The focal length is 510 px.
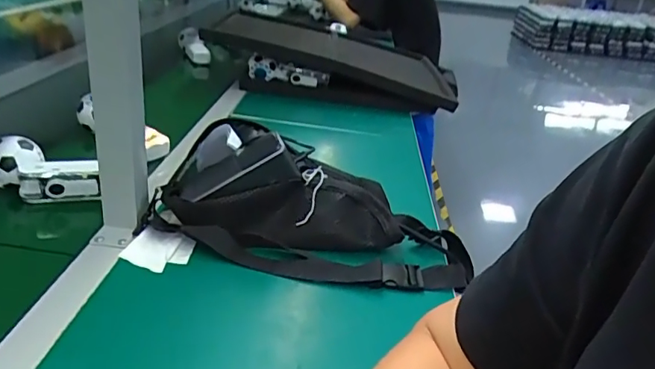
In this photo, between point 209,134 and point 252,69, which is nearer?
point 209,134

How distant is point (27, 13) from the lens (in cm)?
214.4

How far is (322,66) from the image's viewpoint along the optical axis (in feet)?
3.673

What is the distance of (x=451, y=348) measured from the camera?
0.299 m

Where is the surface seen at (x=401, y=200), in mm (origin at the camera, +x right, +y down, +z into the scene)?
(181, 39, 1248)

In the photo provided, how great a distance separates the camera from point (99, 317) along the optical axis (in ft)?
1.432

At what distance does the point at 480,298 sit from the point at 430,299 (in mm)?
242

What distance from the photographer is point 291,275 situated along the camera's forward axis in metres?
0.524

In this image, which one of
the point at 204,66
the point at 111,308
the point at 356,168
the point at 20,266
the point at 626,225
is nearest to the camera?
the point at 626,225

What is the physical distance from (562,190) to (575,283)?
0.058 m

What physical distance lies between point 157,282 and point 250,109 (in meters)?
0.544

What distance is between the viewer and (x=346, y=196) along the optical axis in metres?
0.571

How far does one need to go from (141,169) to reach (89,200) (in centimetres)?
8.8

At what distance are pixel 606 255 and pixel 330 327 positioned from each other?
0.301 m

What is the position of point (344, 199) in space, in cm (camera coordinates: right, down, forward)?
(1.9, 1.7, 57.1)

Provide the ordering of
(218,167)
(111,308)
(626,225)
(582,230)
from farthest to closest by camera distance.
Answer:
1. (218,167)
2. (111,308)
3. (582,230)
4. (626,225)

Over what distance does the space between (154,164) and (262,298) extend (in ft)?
1.179

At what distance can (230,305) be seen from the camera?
48.0 cm

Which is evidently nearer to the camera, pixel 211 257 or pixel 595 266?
pixel 595 266

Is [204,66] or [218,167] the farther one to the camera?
[204,66]

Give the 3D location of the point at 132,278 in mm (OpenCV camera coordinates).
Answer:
(-189, 91, 495)

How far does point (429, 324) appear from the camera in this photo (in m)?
0.332

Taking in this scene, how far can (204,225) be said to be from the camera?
1.793 feet
